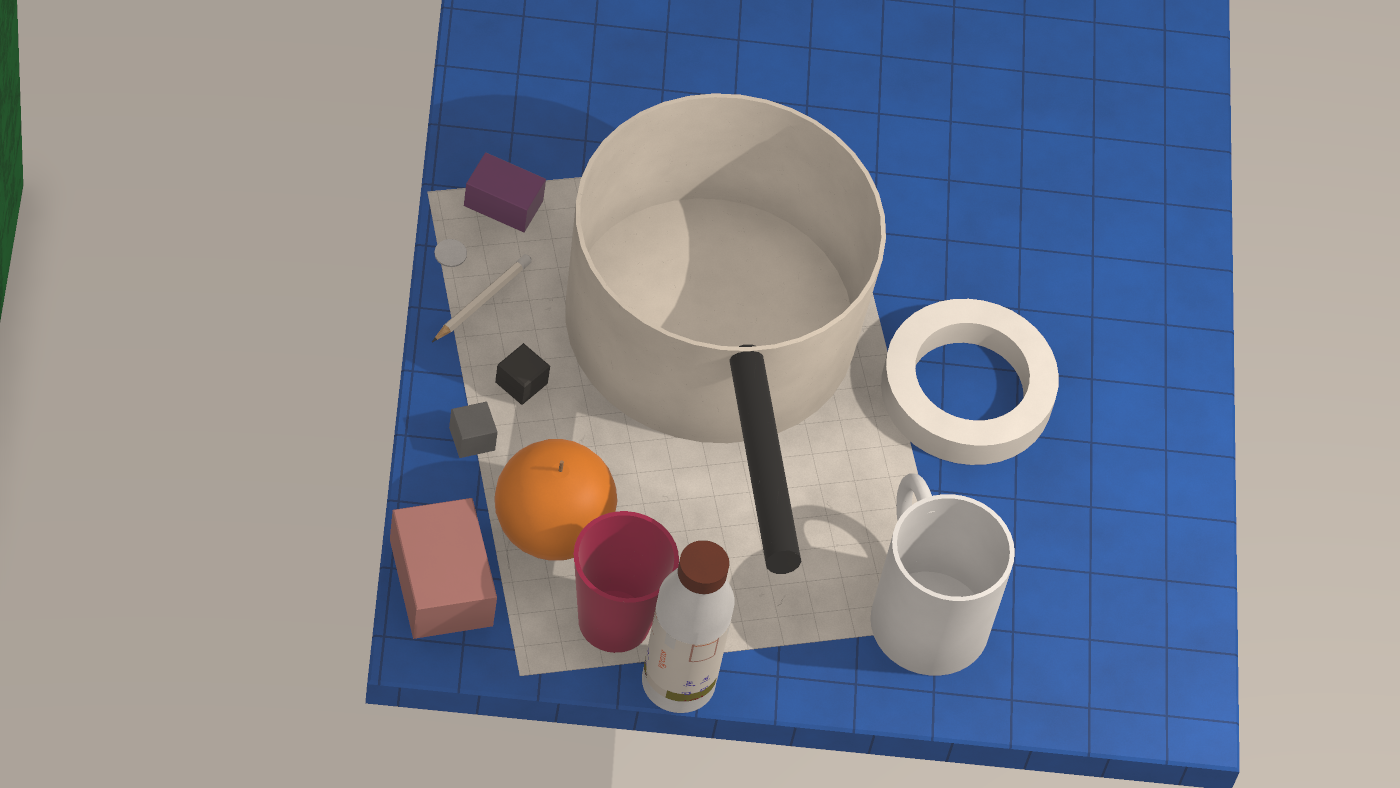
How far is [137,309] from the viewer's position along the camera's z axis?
3.757m

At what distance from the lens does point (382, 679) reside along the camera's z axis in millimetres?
2747

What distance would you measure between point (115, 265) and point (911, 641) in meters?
1.226

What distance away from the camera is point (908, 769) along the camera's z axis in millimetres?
3600

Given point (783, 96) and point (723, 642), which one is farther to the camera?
point (783, 96)

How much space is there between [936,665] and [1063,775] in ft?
2.815

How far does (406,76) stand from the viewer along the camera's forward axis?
3.919 m

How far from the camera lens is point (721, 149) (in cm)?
291.9

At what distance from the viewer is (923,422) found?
9.394ft

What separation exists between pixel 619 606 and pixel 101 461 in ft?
3.501

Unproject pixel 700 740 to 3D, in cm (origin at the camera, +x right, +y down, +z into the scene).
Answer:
(0.0, 28.2, 359.3)

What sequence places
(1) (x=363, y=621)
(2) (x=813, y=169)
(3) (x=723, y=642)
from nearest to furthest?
(3) (x=723, y=642), (2) (x=813, y=169), (1) (x=363, y=621)

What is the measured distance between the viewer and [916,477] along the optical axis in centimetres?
277.3

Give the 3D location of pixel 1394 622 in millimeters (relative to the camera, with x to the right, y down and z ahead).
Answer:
(587, 193, 3726)

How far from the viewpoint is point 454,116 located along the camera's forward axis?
2.984m

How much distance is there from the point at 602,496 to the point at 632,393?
0.104 meters

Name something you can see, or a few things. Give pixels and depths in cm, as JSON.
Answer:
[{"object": "coin", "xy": [450, 253], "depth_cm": 292.0}, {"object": "pot", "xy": [724, 278], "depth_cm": 293.1}]

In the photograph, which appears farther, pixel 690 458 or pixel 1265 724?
pixel 1265 724
